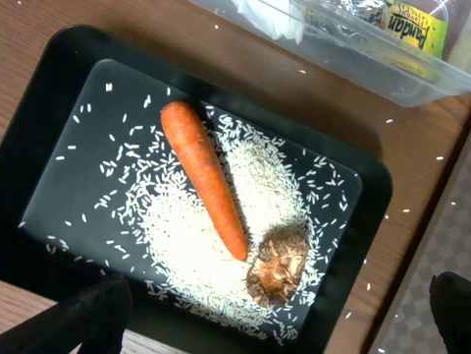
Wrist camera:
Q1. Approach-axis distance from fingertips to the black tray located at 3,255, please.
A1. Roughly 11.7 cm ahead of the tips.

Q2. Approach-axis distance from fingertips to the white napkin located at 270,19, please.
A2. Roughly 20.0 cm ahead of the tips.

Q3. Approach-axis distance from fingertips to the carrot located at 183,127, please.
A3. Roughly 16.0 cm ahead of the tips.

Q4. What's the sideways correction so the jaws line up with the black tray located at 3,255?
A4. About 21.0 cm left.

Q5. up or down, tool frame, gripper line to the carrot located at 183,127, how far
A5. Should be 0.1 cm up.

